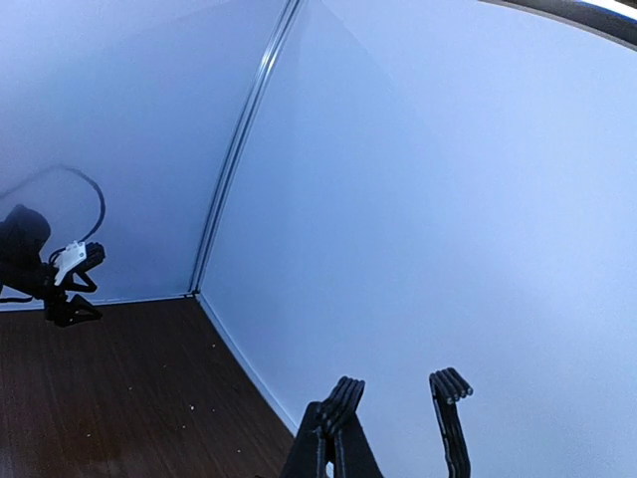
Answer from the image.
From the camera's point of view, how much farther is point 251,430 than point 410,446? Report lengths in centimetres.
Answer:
The gap is 13 cm.
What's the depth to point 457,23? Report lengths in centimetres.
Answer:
Around 46 cm.
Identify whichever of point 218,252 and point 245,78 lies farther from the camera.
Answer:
It would be point 218,252.
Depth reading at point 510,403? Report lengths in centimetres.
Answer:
Roughly 41 cm from the viewpoint.
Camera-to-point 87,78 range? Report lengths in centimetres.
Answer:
Maybe 52 cm.
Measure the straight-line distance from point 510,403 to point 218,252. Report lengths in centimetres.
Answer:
About 81 cm.
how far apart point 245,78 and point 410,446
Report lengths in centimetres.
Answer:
Around 89 cm, point to point.
